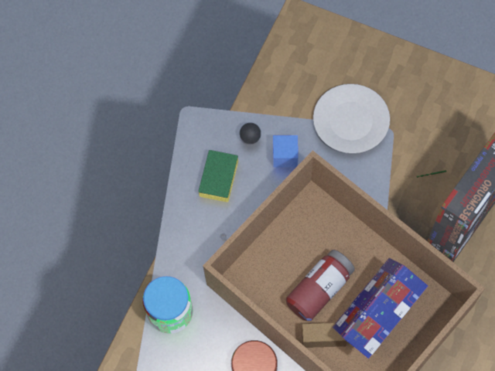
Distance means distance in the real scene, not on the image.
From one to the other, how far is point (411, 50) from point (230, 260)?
1.924 ft

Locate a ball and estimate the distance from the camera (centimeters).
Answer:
(250, 133), 215.1 centimeters

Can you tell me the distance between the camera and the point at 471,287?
77.31 inches

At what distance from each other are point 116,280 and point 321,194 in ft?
3.297

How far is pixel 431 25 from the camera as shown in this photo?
3.250 meters

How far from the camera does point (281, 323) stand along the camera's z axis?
6.721 ft

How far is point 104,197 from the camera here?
120.94 inches

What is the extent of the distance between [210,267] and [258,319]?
4.96 inches

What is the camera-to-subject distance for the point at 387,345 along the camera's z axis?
2.029 meters

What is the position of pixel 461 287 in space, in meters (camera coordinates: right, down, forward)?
(0.386, 0.184, 1.997)

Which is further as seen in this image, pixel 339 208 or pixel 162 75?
pixel 162 75

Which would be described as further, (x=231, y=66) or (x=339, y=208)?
(x=231, y=66)

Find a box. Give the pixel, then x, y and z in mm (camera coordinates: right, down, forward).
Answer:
(321,335), at (133, 271, 1990)

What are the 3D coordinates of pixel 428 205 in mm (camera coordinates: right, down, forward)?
(348, 40, 2131)

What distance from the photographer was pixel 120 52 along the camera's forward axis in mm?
3239

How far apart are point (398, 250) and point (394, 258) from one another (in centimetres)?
1.8

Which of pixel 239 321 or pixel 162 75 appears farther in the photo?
pixel 162 75

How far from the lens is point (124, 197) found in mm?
3071

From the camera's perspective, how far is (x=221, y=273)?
6.801 feet
